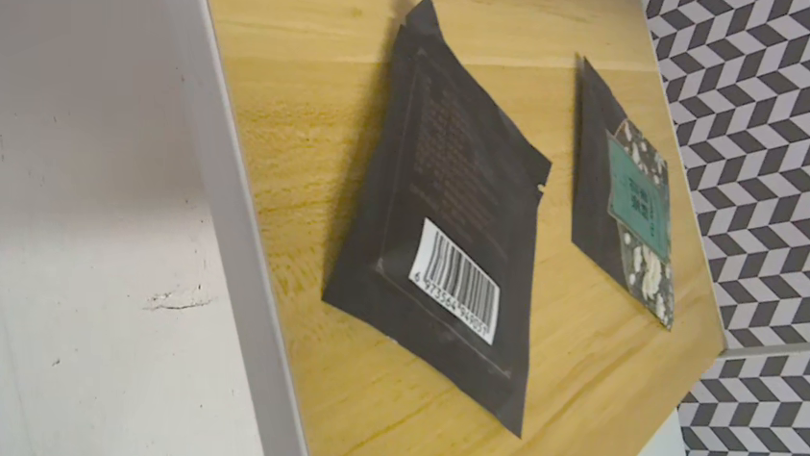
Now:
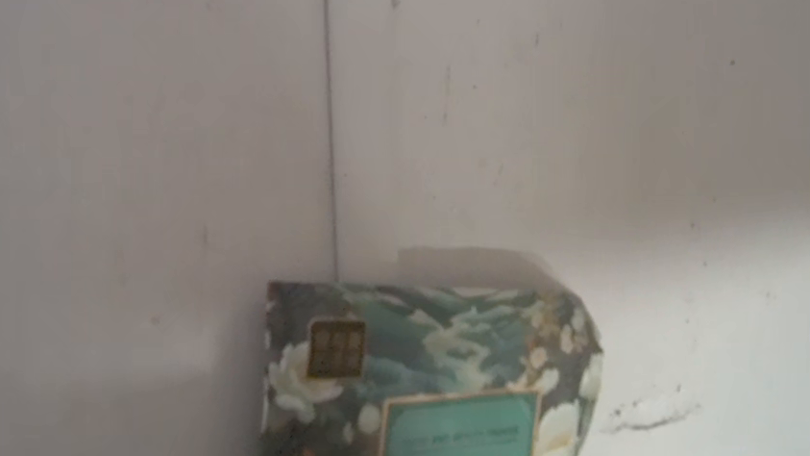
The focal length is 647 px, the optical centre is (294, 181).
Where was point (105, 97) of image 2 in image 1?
out of view
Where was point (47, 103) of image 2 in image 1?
out of view
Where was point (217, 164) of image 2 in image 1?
out of view
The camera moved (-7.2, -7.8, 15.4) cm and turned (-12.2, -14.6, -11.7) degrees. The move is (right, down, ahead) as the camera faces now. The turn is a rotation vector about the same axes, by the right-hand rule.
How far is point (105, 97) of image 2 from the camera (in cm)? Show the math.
Same point in image 1: out of view, so can't triangulate
Estimated depth ≈ 9.2 cm
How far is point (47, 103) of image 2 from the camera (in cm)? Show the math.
Same point in image 1: out of view, so can't triangulate
Estimated depth ≈ 8.8 cm
